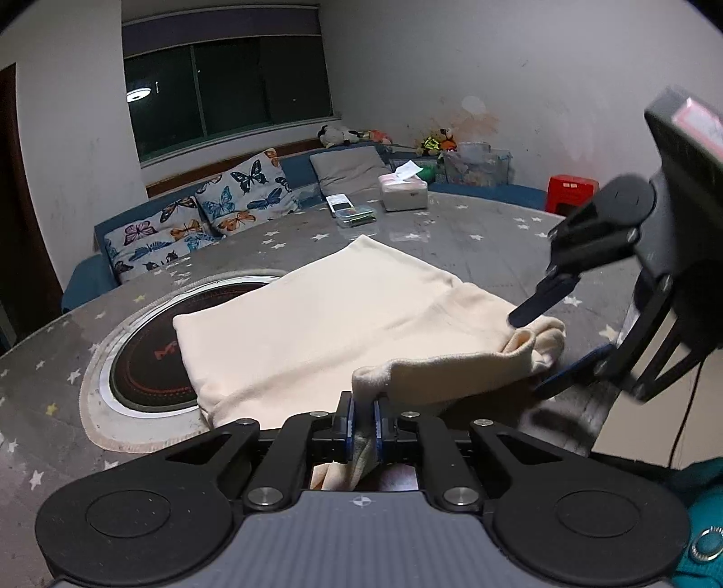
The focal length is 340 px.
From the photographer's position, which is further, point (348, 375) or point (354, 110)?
point (354, 110)

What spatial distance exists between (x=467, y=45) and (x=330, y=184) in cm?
149.5

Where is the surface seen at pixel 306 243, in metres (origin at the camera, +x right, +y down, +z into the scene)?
(-0.094, -0.121, 0.536)

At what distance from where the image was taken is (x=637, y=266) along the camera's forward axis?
349 mm

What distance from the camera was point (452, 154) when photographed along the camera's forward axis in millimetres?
2076

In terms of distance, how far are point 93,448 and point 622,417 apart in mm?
417

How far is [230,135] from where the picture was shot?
2348mm

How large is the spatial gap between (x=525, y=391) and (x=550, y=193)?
1.861 meters

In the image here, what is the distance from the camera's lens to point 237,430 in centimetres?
9.1

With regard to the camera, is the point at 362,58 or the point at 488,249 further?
the point at 362,58

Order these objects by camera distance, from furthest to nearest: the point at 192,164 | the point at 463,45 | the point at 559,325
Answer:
the point at 192,164, the point at 463,45, the point at 559,325

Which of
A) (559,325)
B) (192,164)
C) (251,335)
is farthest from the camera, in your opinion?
(192,164)

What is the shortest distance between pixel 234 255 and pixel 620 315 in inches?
22.23

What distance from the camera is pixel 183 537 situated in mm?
42

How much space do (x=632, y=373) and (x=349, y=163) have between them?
251.1cm

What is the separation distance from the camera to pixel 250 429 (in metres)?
0.093

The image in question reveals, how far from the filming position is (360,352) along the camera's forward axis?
0.256 meters

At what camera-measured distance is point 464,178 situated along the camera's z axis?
6.862 feet

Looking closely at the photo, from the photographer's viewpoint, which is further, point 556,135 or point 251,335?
point 556,135

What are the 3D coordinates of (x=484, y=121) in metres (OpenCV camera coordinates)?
(0.867, -1.410, 2.007)

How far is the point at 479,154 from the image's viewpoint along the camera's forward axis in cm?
195.7

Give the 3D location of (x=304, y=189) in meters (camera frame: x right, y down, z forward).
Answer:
(-0.421, -0.914, 2.258)

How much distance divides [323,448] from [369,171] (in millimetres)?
2580
